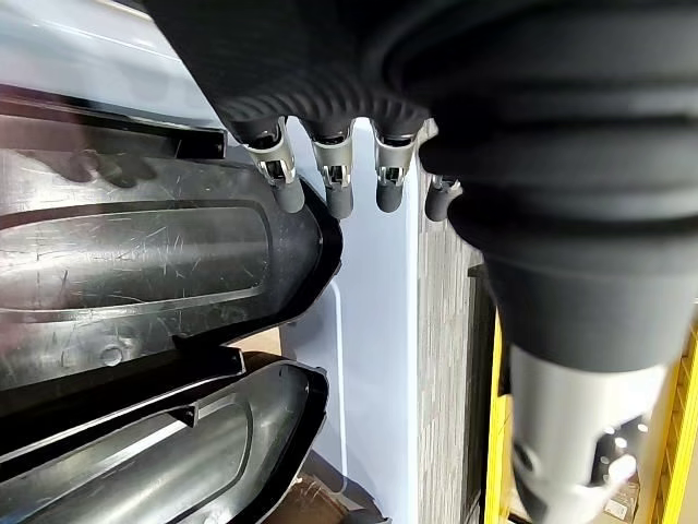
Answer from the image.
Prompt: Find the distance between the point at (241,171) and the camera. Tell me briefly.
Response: The point at (241,171) appears at a camera distance of 28.9 cm.

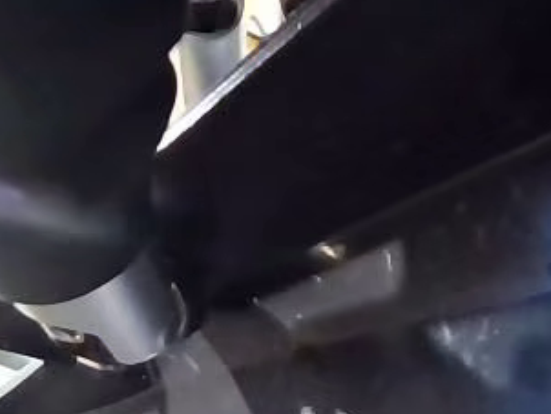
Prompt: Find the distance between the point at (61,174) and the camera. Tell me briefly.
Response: The point at (61,174) appears at a camera distance of 7.2 cm.

